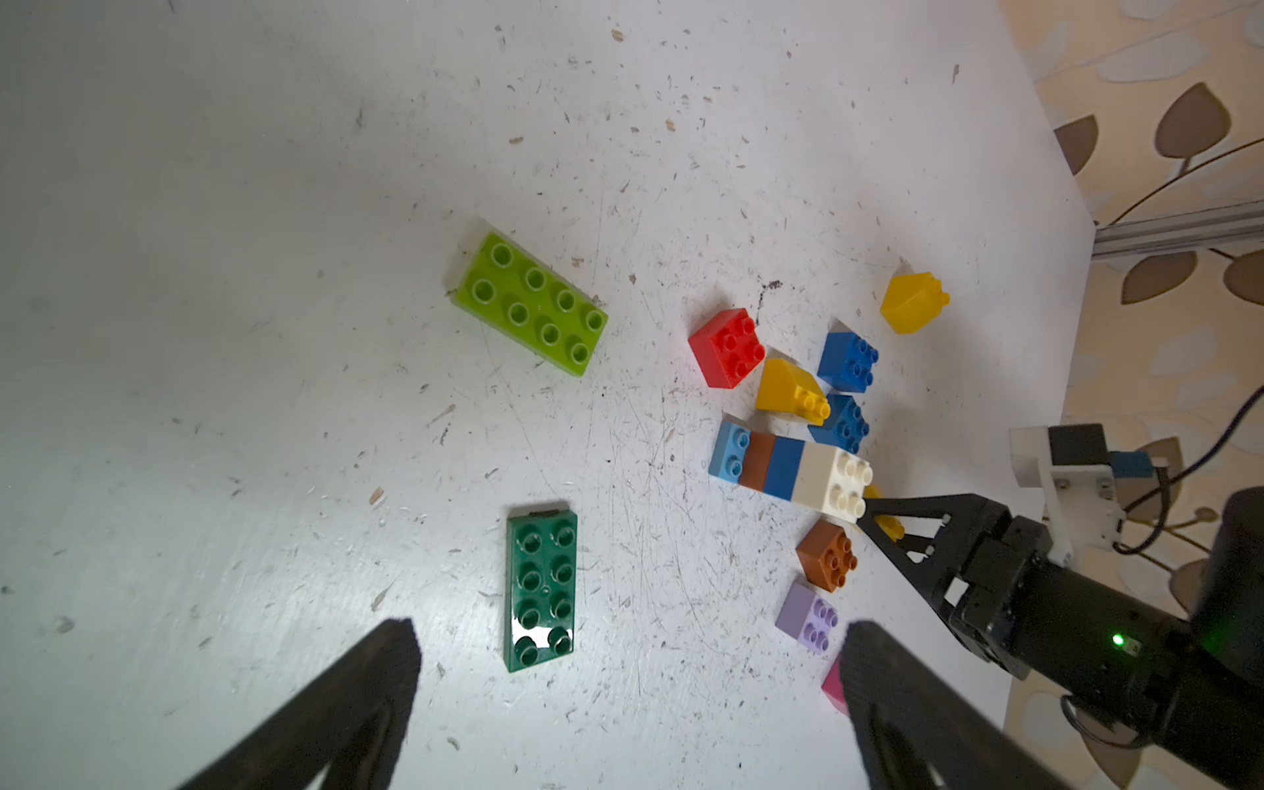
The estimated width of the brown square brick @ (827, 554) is 0.04 m.
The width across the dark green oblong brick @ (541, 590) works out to 0.03 m.
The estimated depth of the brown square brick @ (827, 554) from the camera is 0.30 m.
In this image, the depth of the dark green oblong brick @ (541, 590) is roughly 0.20 m.
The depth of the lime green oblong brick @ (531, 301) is 0.19 m.
